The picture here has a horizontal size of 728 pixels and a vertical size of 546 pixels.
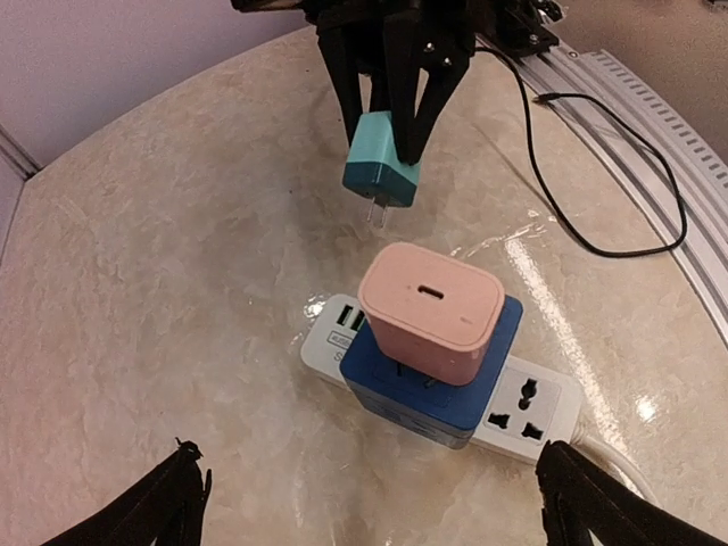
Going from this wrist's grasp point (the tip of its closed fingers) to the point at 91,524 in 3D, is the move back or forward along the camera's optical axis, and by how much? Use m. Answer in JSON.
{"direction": "back", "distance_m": 0.040}

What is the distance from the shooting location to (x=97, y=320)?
31.7 cm

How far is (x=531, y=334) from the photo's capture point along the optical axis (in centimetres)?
23.6

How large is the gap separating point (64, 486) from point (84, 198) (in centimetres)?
34.2

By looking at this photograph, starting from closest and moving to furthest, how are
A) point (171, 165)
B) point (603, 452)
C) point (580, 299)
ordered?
point (603, 452)
point (580, 299)
point (171, 165)

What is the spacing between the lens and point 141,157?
1.388ft

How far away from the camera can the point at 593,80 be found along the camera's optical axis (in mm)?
331

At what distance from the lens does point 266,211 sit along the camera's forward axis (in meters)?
0.331

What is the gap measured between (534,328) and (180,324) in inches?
10.20

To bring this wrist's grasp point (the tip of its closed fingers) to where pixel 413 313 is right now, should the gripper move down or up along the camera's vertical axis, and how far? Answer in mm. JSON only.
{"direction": "up", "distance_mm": 39}

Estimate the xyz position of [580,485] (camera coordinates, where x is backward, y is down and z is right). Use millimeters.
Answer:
(-70, 46, 47)

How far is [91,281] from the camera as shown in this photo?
0.343 meters

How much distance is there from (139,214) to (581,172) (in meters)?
0.420

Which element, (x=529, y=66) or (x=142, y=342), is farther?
(x=529, y=66)

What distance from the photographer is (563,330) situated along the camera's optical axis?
23.3cm

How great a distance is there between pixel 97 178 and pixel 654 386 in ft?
1.999

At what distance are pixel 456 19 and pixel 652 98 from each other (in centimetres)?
27.4

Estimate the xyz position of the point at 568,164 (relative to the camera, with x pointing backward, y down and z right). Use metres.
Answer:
(-0.292, -0.089, 0.166)

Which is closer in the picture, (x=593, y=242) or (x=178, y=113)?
(x=593, y=242)

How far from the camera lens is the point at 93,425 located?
266 mm

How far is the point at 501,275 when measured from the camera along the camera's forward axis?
25.9 centimetres

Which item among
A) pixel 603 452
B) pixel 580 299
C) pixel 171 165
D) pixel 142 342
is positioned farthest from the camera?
pixel 171 165

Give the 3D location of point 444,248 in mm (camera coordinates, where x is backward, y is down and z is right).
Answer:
(-278, -18, 55)

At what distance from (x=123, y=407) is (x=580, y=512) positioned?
31.7 cm

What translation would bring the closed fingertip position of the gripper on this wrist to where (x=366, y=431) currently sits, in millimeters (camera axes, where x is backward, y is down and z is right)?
(-135, 44, 0)

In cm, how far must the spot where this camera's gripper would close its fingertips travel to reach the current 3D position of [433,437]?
11.5

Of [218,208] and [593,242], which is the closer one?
[593,242]
